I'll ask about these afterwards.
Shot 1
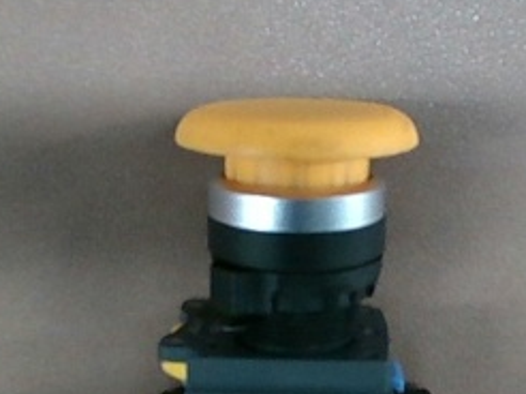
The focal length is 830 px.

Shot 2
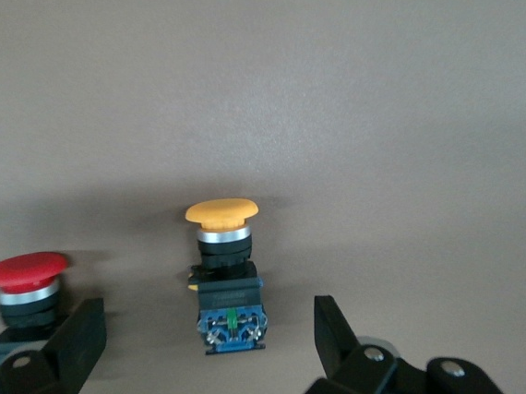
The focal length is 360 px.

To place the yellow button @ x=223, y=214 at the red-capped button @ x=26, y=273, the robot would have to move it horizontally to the left in the image.
